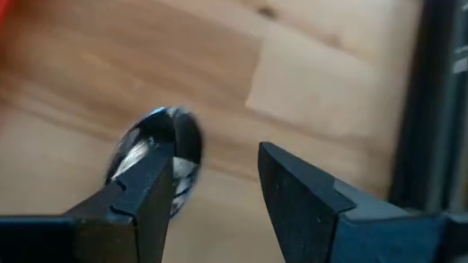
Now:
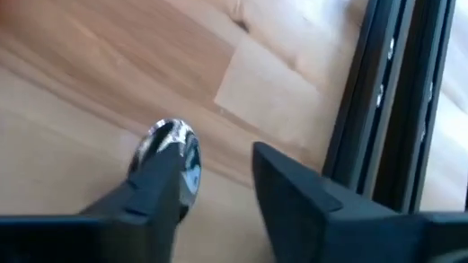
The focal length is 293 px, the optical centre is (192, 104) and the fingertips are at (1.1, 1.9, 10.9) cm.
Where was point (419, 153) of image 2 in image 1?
out of view
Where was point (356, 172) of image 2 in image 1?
[439, 158]
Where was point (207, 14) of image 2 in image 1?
[223, 11]
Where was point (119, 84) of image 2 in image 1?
[141, 108]
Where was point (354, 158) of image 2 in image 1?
[433, 141]
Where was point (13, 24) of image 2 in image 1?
[26, 69]
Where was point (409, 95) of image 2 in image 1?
out of view
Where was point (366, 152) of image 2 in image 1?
[452, 130]
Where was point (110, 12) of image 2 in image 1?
[119, 35]
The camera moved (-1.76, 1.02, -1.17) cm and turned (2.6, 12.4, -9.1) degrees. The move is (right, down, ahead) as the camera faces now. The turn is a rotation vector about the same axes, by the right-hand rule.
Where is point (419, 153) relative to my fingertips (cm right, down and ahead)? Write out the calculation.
Match in image 1: out of view, so can't triangulate
Depth by eye ~ 23.2 cm
Right of the camera ~ 18.3 cm
Down from the camera ~ 3.9 cm
Offset = (right, down, depth) - fingertips = (18.3, 3.9, 23.2) - (1.1, 1.9, 10.9) = (17.2, 2.0, 12.3) cm
Between the fingers? no
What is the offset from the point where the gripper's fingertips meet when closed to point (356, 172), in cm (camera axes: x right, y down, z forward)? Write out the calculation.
Match in image 1: (439, 158)
Lens distortion: small
Corrected for the turn = (439, 158) rotated by (-2.6, -12.4, 9.1) degrees = (338, 193)
Shift in y = 193 - 172 = 21 px
Pixels from centre = 193 - 104 = 89 px
Depth = (focal length * move down - pixels from centre * move ahead) / shift = (293 * 1.02 - 89 * (-1.17)) / 21 = (298.86 - (-104.13)) / 21 = 402.99 / 21 = 19.2 cm
Right of the camera ~ 10.9 cm
Down from the camera ~ 4.5 cm
Offset = (right, down, depth) - fingertips = (10.9, 4.5, 19.2) - (1.1, 1.9, 10.9) = (9.8, 2.6, 8.3) cm
Between the fingers? no
